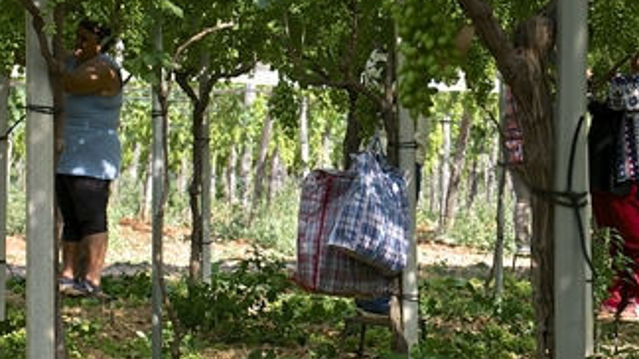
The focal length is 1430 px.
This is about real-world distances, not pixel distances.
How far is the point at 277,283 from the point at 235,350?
82cm

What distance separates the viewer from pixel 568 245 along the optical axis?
8.85 feet

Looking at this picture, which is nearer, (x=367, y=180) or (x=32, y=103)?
(x=32, y=103)

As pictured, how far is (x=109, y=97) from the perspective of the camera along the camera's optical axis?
7262 millimetres

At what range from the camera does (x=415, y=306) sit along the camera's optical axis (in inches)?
209

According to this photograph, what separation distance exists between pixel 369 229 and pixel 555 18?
8.17 feet

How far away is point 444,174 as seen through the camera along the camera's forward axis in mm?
23829

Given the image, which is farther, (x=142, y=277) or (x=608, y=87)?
(x=142, y=277)

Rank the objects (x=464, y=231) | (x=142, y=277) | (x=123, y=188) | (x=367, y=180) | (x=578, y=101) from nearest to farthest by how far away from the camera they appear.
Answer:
(x=578, y=101)
(x=367, y=180)
(x=142, y=277)
(x=464, y=231)
(x=123, y=188)

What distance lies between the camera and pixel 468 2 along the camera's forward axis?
8.67ft

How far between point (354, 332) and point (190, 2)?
1.94 metres

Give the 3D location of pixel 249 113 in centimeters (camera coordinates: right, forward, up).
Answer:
(-99, 2050, 94)

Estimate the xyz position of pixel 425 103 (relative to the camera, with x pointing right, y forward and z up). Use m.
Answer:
(0.18, 2.48, 0.13)

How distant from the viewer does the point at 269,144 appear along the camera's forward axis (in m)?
23.0

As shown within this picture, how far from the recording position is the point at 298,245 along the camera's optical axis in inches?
215

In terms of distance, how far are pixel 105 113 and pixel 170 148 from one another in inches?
526

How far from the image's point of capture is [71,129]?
23.5ft

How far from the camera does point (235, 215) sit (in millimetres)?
18866

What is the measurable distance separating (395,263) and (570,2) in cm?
270

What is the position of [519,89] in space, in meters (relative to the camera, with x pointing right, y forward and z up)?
(0.39, 2.78, 0.18)

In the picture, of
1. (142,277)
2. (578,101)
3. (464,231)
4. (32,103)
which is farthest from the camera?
(464,231)

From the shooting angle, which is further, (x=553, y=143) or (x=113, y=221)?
(x=113, y=221)

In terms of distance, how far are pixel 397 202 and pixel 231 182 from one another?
57.5 feet
